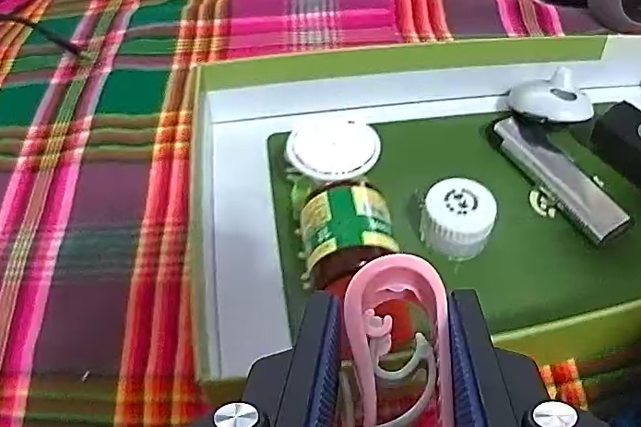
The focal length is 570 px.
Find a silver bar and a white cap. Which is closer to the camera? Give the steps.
Silver bar: pixel (560, 185), depth: about 23.2 cm
White cap: pixel (460, 213), depth: about 20.5 cm
Comparison: 20.5 < 23.2
Closer: white cap
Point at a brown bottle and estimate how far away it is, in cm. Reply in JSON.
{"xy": [350, 231], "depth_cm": 17.9}
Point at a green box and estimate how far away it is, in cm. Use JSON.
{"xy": [607, 317], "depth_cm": 16.2}
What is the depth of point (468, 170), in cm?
24.6
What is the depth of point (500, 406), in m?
0.08
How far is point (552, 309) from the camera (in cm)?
19.9
